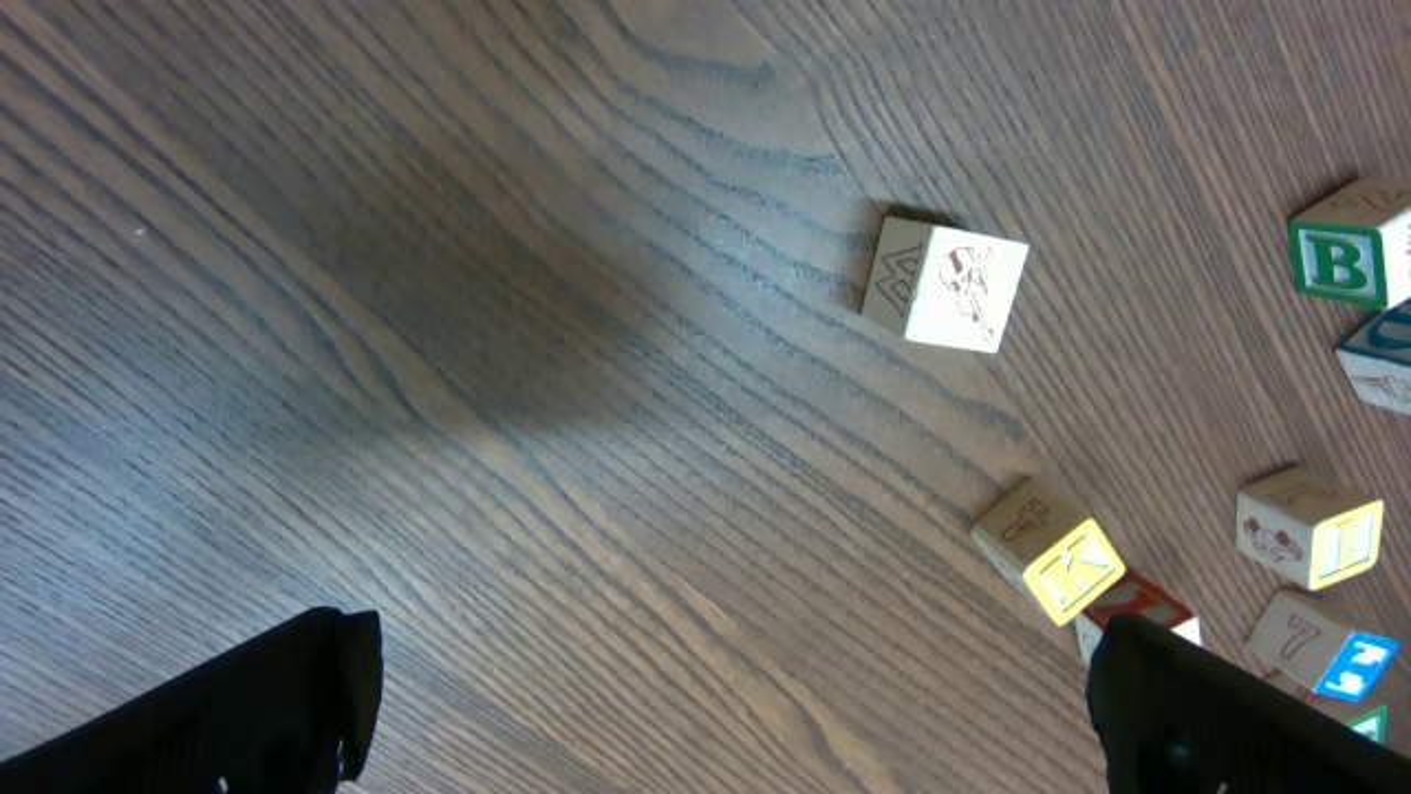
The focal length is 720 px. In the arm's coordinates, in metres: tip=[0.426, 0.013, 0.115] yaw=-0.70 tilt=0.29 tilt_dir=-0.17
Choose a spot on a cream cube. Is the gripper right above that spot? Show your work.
Cream cube: pixel (942, 283)
Where the gripper would land: (600, 387)
Error right in the picture ≈ 0.088 m
Error up in the picture ≈ 0.032 m
Picture right, in the arm's axes = (cos(yaw), sin(yaw)) = (cos(-0.70), sin(-0.70)) = (0.765, -0.644)
Picture up, in the arm's axes = (-sin(yaw), cos(yaw)) = (0.644, 0.765)
Move = error right × picture right + error up × picture up = 0.088 × (0.765, -0.644) + 0.032 × (0.644, 0.765) = (0.088, -0.032) m
Goal = tip + move = (0.426, 0.013) + (0.088, -0.032) = (0.514, -0.019) m
Distance to move = √(0.088² + (-0.032)²) = 0.094 m
Lined up (within 0.02 m)? 0.094 ≥ 0.02, so no
